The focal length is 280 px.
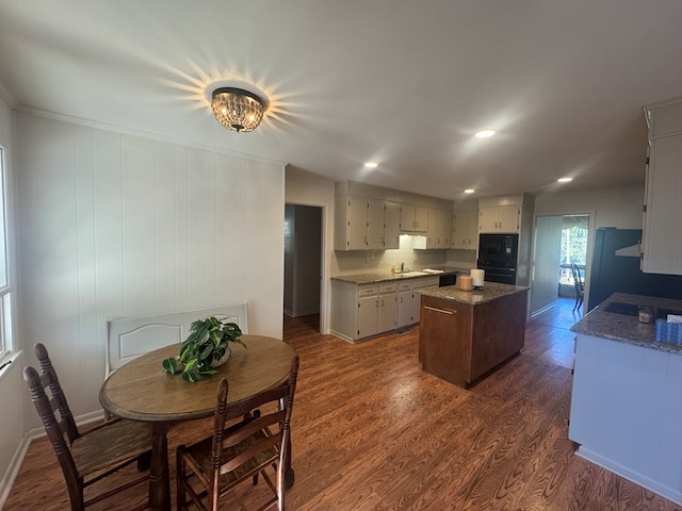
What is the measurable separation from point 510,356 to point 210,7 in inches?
171

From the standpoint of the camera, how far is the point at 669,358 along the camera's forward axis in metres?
1.74

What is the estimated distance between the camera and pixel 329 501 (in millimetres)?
1651

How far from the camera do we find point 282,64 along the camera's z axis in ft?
4.62

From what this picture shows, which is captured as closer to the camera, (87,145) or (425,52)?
(425,52)

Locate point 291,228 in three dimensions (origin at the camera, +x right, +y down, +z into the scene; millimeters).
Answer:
(-993, -545, 5672)

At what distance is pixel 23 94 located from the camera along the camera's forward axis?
1794mm

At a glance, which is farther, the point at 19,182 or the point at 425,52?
the point at 19,182

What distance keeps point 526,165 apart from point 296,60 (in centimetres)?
301

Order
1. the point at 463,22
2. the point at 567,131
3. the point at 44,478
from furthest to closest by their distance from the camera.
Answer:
the point at 567,131 > the point at 44,478 > the point at 463,22

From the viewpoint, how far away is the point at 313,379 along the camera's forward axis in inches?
121

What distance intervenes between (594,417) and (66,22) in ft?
12.2

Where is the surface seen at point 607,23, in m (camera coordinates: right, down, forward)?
(1.05, -0.91, 1.11)

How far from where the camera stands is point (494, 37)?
3.92 feet

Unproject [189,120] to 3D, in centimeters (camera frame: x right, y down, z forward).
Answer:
(-117, -104, 218)

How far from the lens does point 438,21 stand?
1.12 metres

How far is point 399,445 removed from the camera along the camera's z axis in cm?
211

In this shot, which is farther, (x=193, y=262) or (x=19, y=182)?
(x=193, y=262)

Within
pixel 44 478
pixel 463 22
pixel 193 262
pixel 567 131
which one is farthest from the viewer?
pixel 193 262

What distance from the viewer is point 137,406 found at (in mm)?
1314

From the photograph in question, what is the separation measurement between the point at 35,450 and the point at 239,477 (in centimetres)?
186

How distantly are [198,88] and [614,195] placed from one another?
6039mm

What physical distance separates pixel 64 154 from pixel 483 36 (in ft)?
9.40
